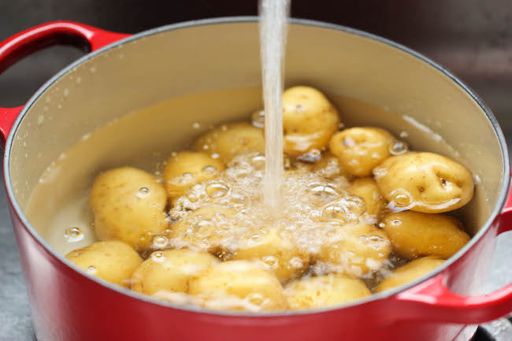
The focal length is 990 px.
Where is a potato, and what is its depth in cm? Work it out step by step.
Position in the image: (424, 183)
Edge pixels: (375, 176), (473, 189)
Span in pixels = sqrt((473 - 375)**2 + (189 - 176)**2) = 99 px
True span ~ 5.7 cm
Distance = focal length * true span / span in pixels = 990 * 5.7 / 99 = 57.0 cm
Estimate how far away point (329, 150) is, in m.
0.631
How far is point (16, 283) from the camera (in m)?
0.637
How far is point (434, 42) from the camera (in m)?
0.747
